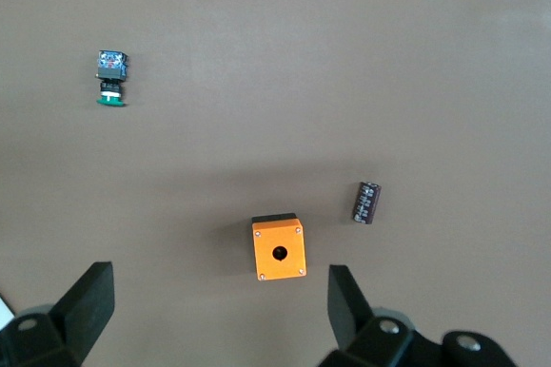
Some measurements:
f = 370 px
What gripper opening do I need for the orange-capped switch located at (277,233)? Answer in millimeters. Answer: 72 mm
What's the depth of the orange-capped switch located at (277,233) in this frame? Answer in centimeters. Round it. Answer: 53 cm
